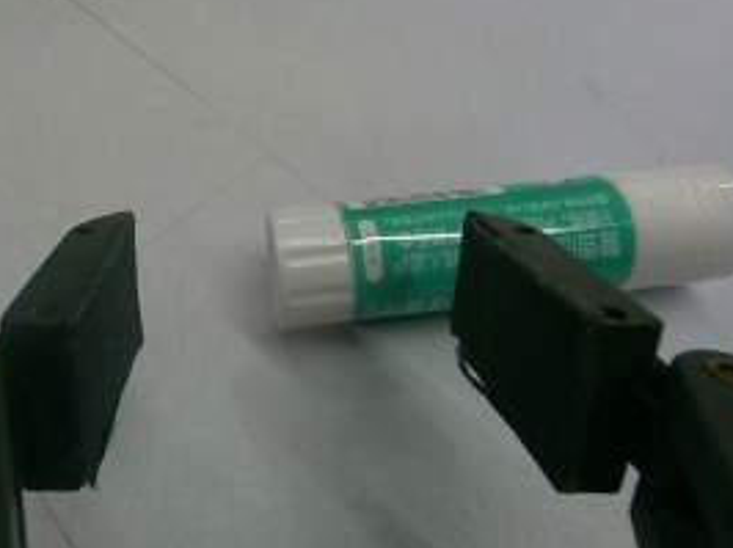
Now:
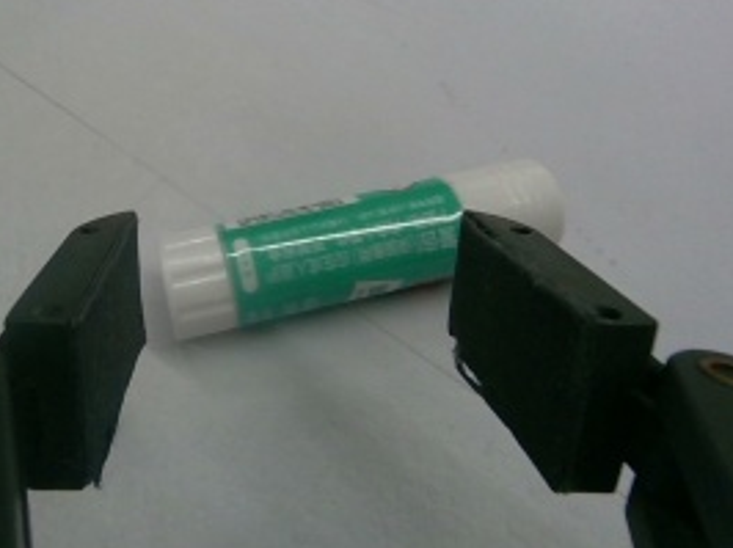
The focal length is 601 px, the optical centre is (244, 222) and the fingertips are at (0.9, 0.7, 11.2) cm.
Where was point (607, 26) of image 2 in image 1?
out of view
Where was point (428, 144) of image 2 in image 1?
[571, 142]
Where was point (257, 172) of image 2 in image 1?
[375, 156]
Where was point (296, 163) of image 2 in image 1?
[418, 151]
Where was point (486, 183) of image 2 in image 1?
[660, 187]
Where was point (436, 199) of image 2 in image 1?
[598, 199]
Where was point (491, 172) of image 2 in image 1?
[667, 175]
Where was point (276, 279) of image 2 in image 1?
[405, 270]
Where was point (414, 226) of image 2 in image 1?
[570, 226]
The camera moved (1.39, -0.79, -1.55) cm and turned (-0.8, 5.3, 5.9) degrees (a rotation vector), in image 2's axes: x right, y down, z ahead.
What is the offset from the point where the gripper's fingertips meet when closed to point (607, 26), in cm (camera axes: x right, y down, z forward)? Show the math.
Match in image 1: out of view, so can't triangulate
Depth ≈ 21.4 cm
Right of the camera ≈ 13.1 cm
Down from the camera ≈ -7.1 cm
From the fingertips = (right, down, depth) − fingertips = (13.1, -7.1, 21.4) − (0.9, 0.7, 11.2) = (12.2, -7.8, 10.2) cm
Would the fingertips close on that exact spot? no
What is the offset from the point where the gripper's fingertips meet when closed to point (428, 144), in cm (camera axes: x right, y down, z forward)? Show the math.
Match in image 1: (571, 142)
Lens distortion: small
Corrected for the turn = (571, 142) rotated by (0.8, -5.3, -5.9) degrees = (493, 108)
Parallax in x = 493 − 428 = 65 px
Pixels from centre = 493 − 244 = 249 px
Depth = (focal length × move right − pixels from centre × move ahead) ÷ parallax = (601 × 1.39 − 249 × (-1.55)) ÷ 65 = (835.39 − (-385.95)) ÷ 65 = 1221.34 ÷ 65 = 18.8 cm
Right of the camera = (x − centre x) × depth ÷ focal length = (428 − 244) × 18.8 ÷ 601 = 5.8 cm
Down from the camera = (y − centre y) × depth ÷ focal length = (144 − 222) × 18.8 ÷ 601 = -2.4 cm
From the fingertips = (right, down, depth) − fingertips = (5.8, -2.4, 18.8) − (0.9, 0.7, 11.2) = (4.9, -3.1, 7.6) cm
Would the fingertips close on that exact spot? no
